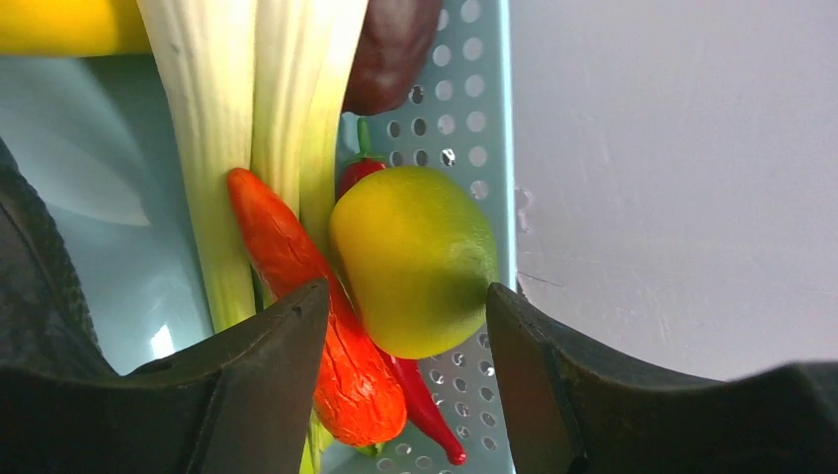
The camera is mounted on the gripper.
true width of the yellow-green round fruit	57 mm
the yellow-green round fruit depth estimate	145 mm
